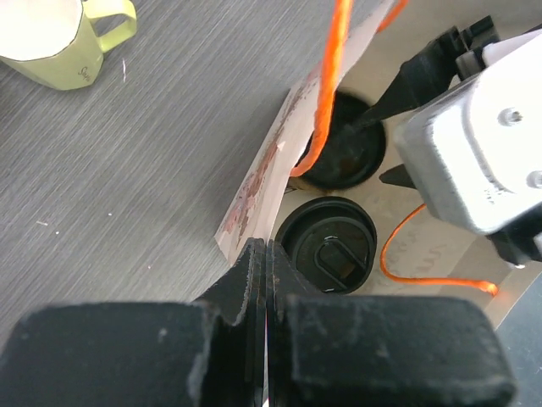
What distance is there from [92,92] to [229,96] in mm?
150

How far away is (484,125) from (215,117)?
33.4 cm

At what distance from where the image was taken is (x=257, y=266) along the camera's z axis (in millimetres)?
108

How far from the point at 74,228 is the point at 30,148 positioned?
0.307ft

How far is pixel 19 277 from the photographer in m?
0.345

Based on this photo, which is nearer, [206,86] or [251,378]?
[251,378]

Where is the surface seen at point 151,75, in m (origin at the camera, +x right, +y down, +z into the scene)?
(-0.136, -0.146, 0.372)

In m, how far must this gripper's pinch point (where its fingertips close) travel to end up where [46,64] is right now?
0.242

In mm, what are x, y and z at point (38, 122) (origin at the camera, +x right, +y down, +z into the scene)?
(-245, -87, 345)

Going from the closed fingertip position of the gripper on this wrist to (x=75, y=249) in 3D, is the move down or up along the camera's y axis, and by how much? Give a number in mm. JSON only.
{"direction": "down", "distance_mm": 30}

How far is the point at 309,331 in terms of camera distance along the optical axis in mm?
33

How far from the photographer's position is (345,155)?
0.964ft

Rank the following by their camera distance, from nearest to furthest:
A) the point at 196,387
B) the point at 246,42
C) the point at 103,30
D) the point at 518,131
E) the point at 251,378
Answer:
the point at 196,387, the point at 251,378, the point at 518,131, the point at 103,30, the point at 246,42

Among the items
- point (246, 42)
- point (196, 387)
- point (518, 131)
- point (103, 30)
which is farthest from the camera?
point (246, 42)

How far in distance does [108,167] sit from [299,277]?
0.331 meters

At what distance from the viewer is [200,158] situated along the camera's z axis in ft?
1.275

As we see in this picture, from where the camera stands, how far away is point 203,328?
0.109ft

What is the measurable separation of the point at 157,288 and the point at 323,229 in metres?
0.222

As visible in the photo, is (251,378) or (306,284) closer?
(251,378)

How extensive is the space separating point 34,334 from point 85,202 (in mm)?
373

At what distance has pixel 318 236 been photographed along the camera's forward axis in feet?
0.863

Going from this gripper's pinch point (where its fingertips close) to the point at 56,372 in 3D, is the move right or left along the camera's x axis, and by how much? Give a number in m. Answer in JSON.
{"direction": "left", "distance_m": 0.016}

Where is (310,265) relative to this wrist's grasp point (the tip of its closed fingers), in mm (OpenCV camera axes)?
(34, 30, 114)

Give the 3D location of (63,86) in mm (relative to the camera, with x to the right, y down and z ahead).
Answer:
(-199, -114, 315)

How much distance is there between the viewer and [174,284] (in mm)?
386

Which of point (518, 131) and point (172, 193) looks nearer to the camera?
point (518, 131)

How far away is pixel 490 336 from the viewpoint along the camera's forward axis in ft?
0.108
